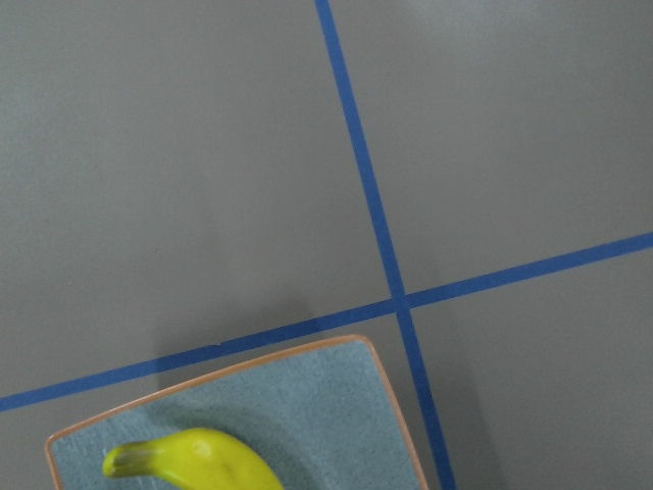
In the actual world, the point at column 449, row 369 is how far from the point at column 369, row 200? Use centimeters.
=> They're about 13.1 cm apart.
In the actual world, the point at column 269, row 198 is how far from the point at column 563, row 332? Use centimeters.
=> They're about 22.7 cm apart.
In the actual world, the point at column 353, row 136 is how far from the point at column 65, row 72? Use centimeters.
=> They're about 23.7 cm apart.
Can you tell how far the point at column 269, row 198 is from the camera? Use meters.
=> Somewhere near 0.353 m.
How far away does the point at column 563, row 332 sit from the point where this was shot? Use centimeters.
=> It's 32.5 cm away.
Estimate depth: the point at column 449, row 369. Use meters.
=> About 0.330 m.
